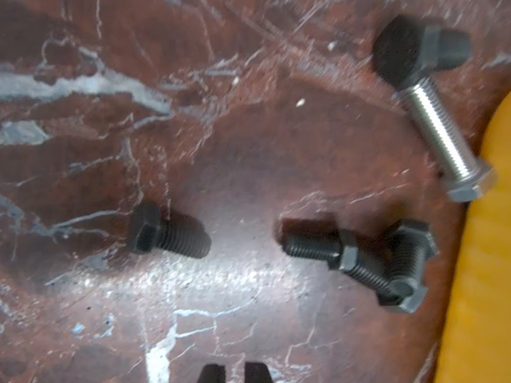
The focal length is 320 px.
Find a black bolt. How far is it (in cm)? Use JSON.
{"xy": [178, 236], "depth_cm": 12.4}
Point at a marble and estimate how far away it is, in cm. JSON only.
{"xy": [31, 74], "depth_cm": 10.8}
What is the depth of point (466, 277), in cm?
17.7
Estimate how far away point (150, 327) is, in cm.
14.3
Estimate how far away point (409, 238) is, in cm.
15.5
